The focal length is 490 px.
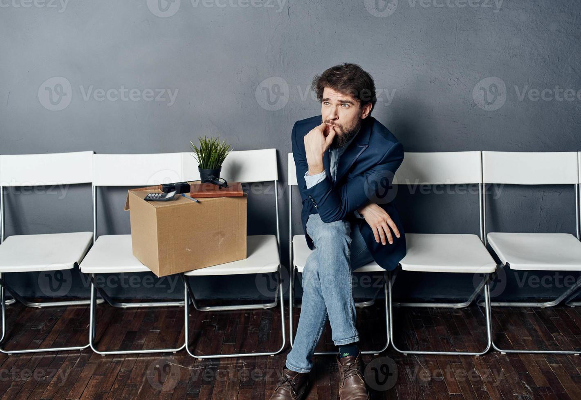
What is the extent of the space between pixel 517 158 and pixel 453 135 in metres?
0.38

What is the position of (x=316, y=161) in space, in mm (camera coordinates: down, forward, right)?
(-174, 2246, 117)

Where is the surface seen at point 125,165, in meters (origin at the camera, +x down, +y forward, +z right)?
(-0.20, 2.87, -0.96)

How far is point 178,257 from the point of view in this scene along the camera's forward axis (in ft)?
7.82

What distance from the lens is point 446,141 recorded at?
116 inches

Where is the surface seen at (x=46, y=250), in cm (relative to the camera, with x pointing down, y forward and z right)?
(27, 264, -130)

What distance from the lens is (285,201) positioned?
121 inches

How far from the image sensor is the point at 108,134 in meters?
2.93

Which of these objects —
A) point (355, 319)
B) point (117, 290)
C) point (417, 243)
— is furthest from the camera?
point (117, 290)

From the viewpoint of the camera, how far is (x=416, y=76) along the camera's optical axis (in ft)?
9.30

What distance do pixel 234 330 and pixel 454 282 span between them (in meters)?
1.41

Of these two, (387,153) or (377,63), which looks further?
(377,63)

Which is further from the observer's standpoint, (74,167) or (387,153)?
(74,167)

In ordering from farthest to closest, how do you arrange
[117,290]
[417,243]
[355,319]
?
[117,290], [417,243], [355,319]

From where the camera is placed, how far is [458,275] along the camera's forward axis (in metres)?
3.12

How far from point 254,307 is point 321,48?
1592 mm

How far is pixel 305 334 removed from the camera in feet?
7.44

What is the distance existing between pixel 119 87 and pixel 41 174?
68 centimetres

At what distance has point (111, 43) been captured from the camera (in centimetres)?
280

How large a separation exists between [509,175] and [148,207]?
2014 millimetres

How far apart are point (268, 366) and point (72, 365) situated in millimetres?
995

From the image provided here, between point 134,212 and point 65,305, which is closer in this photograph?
point 134,212

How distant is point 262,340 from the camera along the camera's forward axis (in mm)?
2719
